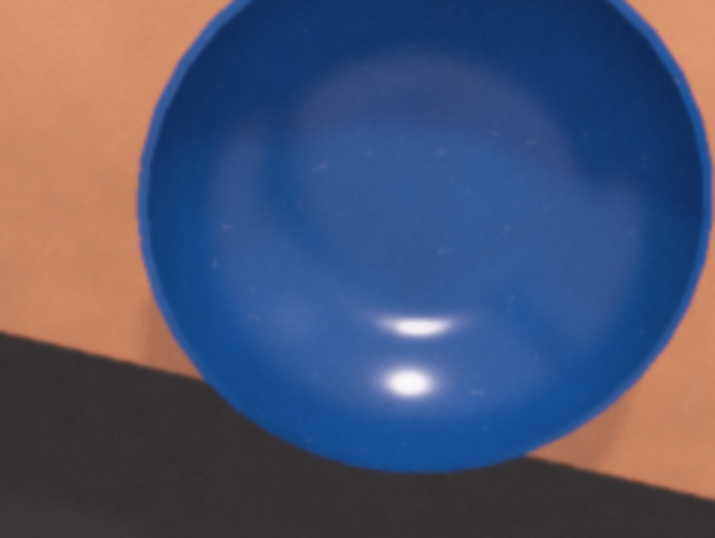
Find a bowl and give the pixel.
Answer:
(425, 199)

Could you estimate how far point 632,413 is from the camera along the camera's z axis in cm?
33.2

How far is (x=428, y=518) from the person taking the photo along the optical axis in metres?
0.541

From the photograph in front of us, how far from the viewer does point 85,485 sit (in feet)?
1.617

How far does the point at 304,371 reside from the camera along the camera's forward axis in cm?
30.2

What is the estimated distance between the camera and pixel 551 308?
0.302 metres

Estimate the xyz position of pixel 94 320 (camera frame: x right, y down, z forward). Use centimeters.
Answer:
(-9.3, 1.8, 32.3)

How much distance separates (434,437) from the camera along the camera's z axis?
0.298 m

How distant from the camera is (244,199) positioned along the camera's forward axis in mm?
291

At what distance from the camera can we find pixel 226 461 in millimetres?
543
